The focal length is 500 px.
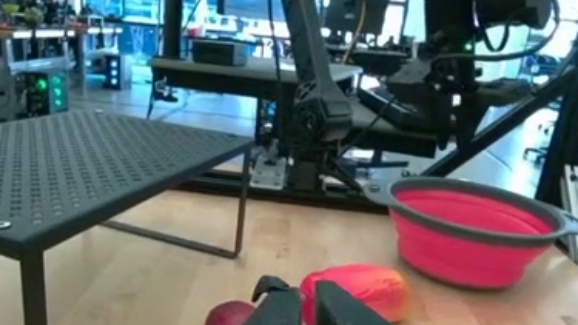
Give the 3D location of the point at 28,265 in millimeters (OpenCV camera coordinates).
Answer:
(-135, 53, 245)

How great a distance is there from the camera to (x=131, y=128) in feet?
1.676

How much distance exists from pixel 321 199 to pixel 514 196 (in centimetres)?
26.0

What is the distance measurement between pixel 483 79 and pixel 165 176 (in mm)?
403

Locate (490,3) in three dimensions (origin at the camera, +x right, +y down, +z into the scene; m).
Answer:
(0.213, -0.167, 0.562)

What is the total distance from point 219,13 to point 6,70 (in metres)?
3.778

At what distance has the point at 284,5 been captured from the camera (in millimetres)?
736

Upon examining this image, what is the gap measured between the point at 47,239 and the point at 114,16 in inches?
191.59

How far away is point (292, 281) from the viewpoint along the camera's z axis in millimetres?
519

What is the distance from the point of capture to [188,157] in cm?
42.6

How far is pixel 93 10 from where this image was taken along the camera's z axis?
466.1 cm

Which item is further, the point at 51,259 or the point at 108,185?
the point at 51,259

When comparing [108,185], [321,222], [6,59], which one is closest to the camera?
[108,185]

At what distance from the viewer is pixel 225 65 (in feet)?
4.146

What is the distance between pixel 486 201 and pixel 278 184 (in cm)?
29.7

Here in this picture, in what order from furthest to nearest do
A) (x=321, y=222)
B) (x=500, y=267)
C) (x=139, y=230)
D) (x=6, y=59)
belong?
(x=6, y=59) > (x=321, y=222) > (x=139, y=230) > (x=500, y=267)

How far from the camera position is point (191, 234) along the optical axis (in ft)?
1.966

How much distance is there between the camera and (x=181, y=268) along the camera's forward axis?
51.3cm

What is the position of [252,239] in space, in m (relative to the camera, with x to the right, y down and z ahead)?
(-0.047, 0.096, 0.611)

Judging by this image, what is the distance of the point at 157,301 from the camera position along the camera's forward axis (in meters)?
0.447

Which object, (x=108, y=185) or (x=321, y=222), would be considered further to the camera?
(x=321, y=222)

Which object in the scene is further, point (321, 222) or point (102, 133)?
point (321, 222)

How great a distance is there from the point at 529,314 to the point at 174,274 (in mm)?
362
